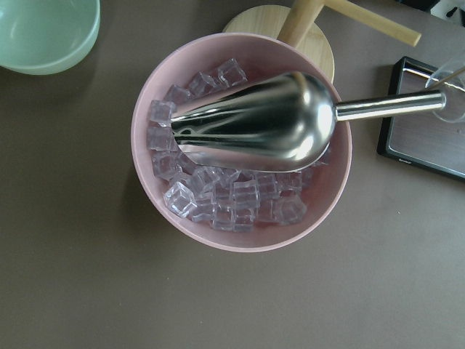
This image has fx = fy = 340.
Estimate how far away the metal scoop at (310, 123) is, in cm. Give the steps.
Physical span ≈ 7.9 cm
Opposite edges: (295, 72), (320, 155)
Span in the image = sqrt((320 - 295)^2 + (155 - 72)^2) = 87 px
Depth = focal length * physical span / span in the image = 340 * 7.9 / 87 = 30.9 cm
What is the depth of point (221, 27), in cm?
41.7
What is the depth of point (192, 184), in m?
0.323
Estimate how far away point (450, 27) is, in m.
0.467
